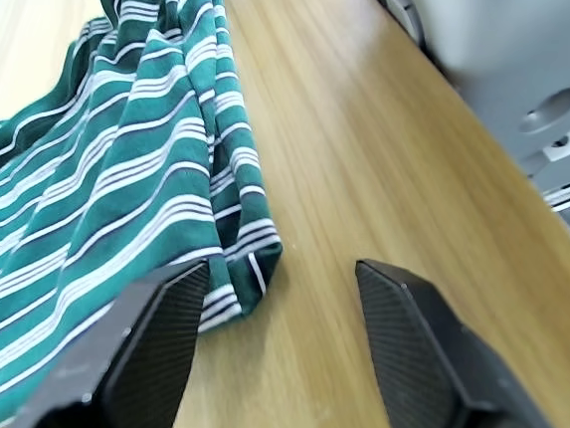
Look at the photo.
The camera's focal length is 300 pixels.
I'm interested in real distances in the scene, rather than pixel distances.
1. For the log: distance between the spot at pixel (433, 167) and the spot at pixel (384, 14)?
About 0.089 m.
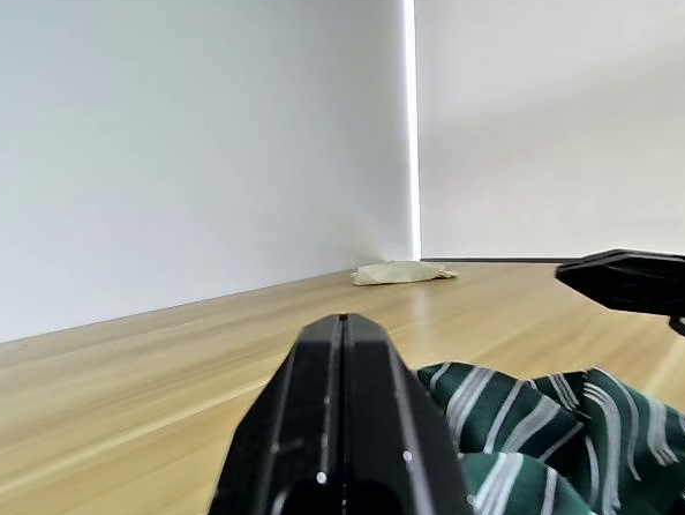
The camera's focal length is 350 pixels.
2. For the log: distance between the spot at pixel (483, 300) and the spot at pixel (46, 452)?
About 0.545 m.
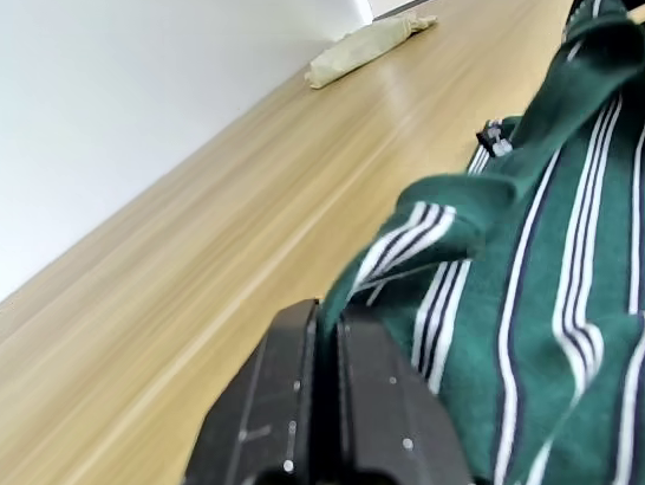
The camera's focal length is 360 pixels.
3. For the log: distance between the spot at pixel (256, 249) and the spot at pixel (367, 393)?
About 0.258 m.
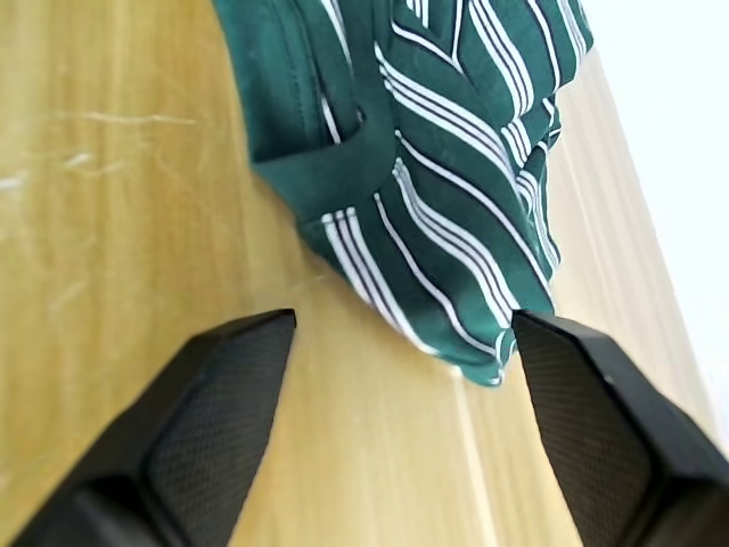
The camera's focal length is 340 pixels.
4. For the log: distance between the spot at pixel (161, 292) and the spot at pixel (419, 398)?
About 0.103 m.
